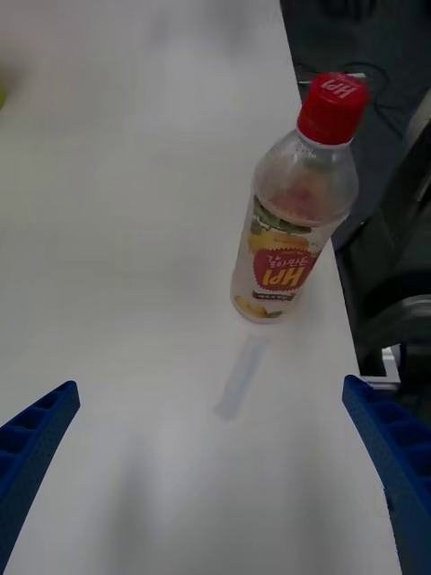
range to point (x=194, y=461): 10.7 in.
range to point (x=67, y=466): 10.4 in.
range to point (x=382, y=211): 19.8 in.
range to point (x=346, y=133): 7.1 in.
